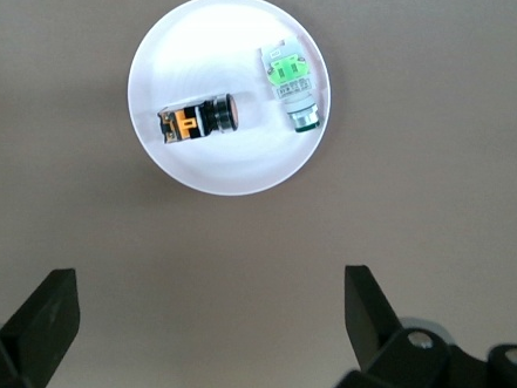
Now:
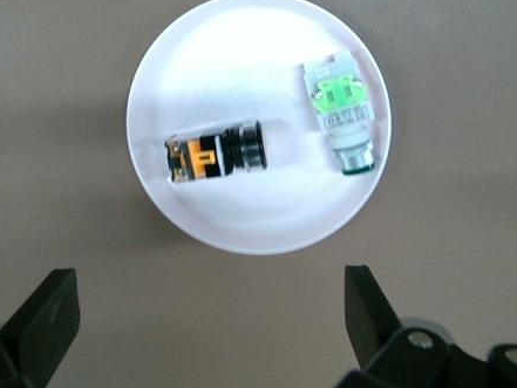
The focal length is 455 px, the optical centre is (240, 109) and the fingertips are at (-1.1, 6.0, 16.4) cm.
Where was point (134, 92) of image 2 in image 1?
[132, 75]
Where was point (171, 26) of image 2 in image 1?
[158, 23]
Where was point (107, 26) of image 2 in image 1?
[108, 24]
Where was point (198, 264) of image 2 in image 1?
[191, 206]
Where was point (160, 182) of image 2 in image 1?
[157, 144]
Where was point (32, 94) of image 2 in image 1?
[53, 80]
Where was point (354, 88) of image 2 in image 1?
[299, 65]
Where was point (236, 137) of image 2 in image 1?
[211, 107]
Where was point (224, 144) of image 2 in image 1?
[202, 112]
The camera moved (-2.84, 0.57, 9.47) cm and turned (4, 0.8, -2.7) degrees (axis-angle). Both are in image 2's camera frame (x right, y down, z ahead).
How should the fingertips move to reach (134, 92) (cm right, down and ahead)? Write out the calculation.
Match in image 1: (132, 75)
Lens distortion: small
With the camera's turn undone = (132, 75) rotated by (-4, -0.8, 2.7) degrees = (127, 102)
Disparity in y = 102 - 92 = 10 px
Pixels from centre = 102 - 109 = -7 px
Depth = (focal length × move down - pixels from centre × move ahead) / disparity = (455 × 0.57 - (-7) × 9.47) / 10 = (259.35 - (-66.29)) / 10 = 325.64 / 10 = 32.6 cm
Right of the camera = (x - centre x) × depth / focal length = (134 - 240) × 32.6 / 455 = -7.6 cm
Down from the camera = (y - centre y) × depth / focal length = (92 - 109) × 32.6 / 455 = -1.2 cm
Offset = (right, down, depth) - fingertips = (-7.6, -1.2, 32.6) - (-1.1, 6.0, 16.4) = (-6.5, -7.2, 16.2) cm
Between the fingers? no
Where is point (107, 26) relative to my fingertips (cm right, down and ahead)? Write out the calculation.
Match in image 1: (108, 24)
Lens distortion: small
With the camera's turn undone = (108, 24) rotated by (-4, -0.8, 2.7) degrees = (106, 50)
Disparity in y = 50 - 26 = 24 px
Pixels from centre = 50 - 109 = -59 px
Depth = (focal length × move down - pixels from centre × move ahead) / disparity = (455 × 0.57 - (-59) × 9.47) / 24 = (259.35 - (-558.73)) / 24 = 818.08 / 24 = 34.1 cm
Right of the camera = (x - centre x) × depth / focal length = (107 - 240) × 34.1 / 455 = -10.0 cm
Down from the camera = (y - centre y) × depth / focal length = (26 - 109) × 34.1 / 455 = -6.2 cm
Offset = (right, down, depth) - fingertips = (-10.0, -6.2, 34.1) - (-1.1, 6.0, 16.4) = (-8.9, -12.2, 17.7) cm
Between the fingers? no
